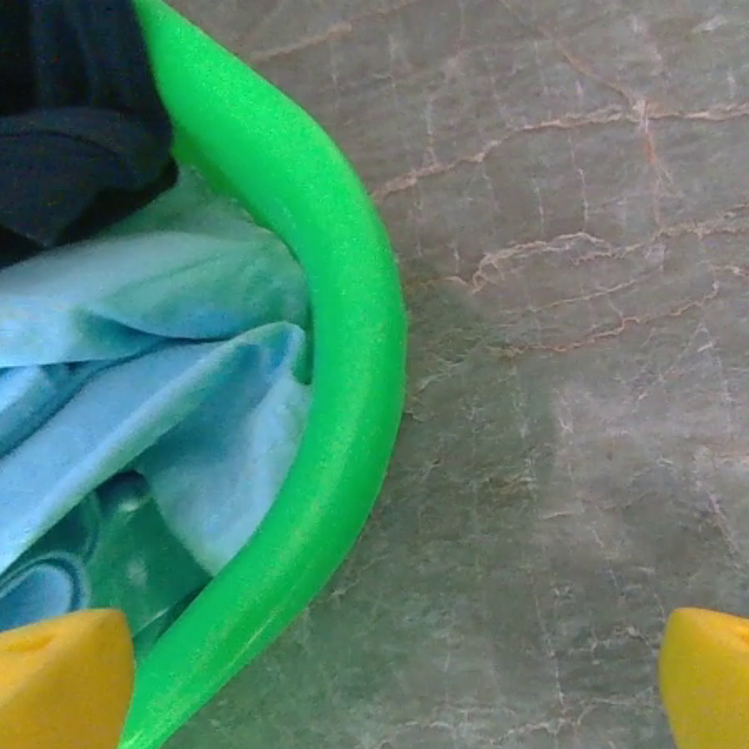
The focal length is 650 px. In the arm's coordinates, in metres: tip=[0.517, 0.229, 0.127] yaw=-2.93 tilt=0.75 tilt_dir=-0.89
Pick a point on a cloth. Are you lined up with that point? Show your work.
Cloth: pixel (143, 350)
Where the gripper would land if lowered vertically: (535, 583)
Error right in the image ≈ -0.072 m
Error up in the image ≈ 0.055 m
Image right, in the arm's axes = (cos(yaw), sin(yaw)) = (cos(-2.93), sin(-2.93)) = (-0.978, -0.210)
Image up, in the arm's axes = (-sin(yaw), cos(yaw)) = (0.210, -0.978)
Move = error right * image right + error up * image up = -0.072 * (-0.978, -0.210) + 0.055 * (0.210, -0.978) = (0.082, -0.039) m
Target = tip + move = (0.517, 0.229) + (0.082, -0.039) = (0.599, 0.190) m
Distance to move = sqrt(0.082^2 + (-0.039)^2) = 0.091 m
Lined up (within 0.02 m)? 0.091 >= 0.02, so no
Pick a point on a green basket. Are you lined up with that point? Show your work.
Green basket: pixel (243, 133)
Where the gripper would land if lowered vertically: (535, 583)
Error right in the image ≈ -0.033 m
Error up in the image ≈ 0.091 m
Image right, in the arm's axes = (cos(yaw), sin(yaw)) = (cos(-2.93), sin(-2.93)) = (-0.978, -0.210)
Image up, in the arm's axes = (-sin(yaw), cos(yaw)) = (0.210, -0.978)
Move = error right * image right + error up * image up = -0.033 * (-0.978, -0.210) + 0.091 * (0.210, -0.978) = (0.051, -0.082) m
Target = tip + move = (0.517, 0.229) + (0.051, -0.082) = (0.568, 0.147) m
Distance to move = sqrt(0.051^2 + (-0.082)^2) = 0.097 m
Lined up (within 0.02 m)? 0.097 >= 0.02, so no
